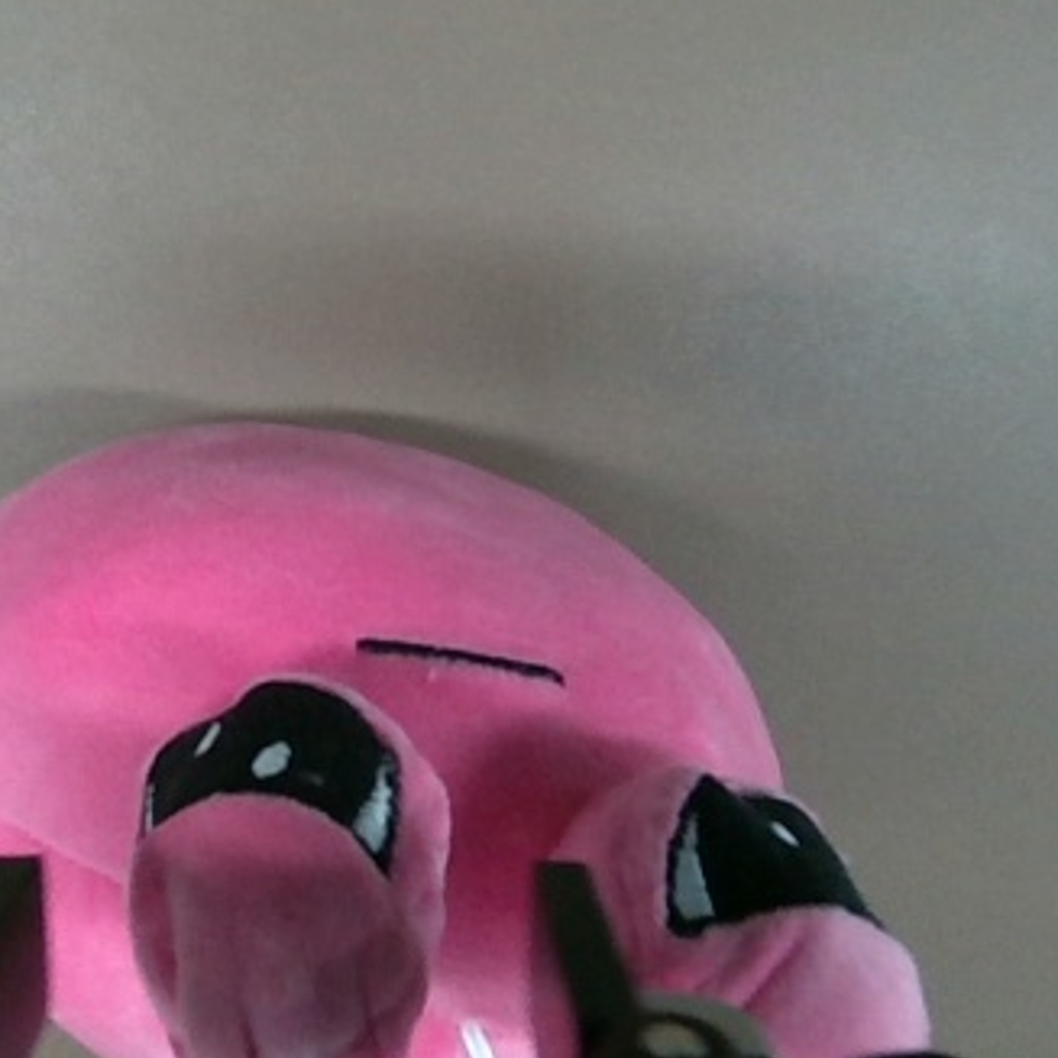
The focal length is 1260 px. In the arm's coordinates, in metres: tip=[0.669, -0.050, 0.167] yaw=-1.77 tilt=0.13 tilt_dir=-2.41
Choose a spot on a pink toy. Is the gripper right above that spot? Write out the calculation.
Pink toy: at (292, 687)
Where the gripper would land: (284, 963)
Error right in the image ~ 0.002 m
Error up in the image ~ 0.033 m
Image right, in the arm's axes = (cos(yaw), sin(yaw)) = (cos(-1.77), sin(-1.77)) = (-0.198, -0.980)
Image up, in the arm's axes = (-sin(yaw), cos(yaw)) = (0.980, -0.198)
Move = error right * image right + error up * image up = 0.002 * (-0.198, -0.980) + 0.033 * (0.980, -0.198) = (0.032, -0.008) m
New position = tip + move = (0.669, -0.050) + (0.032, -0.008) = (0.701, -0.058) m
Length of the move = sqrt(0.032**2 + (-0.008)**2) = 0.033 m
Lined up (within 0.02 m)? 0.033 >= 0.02, so no
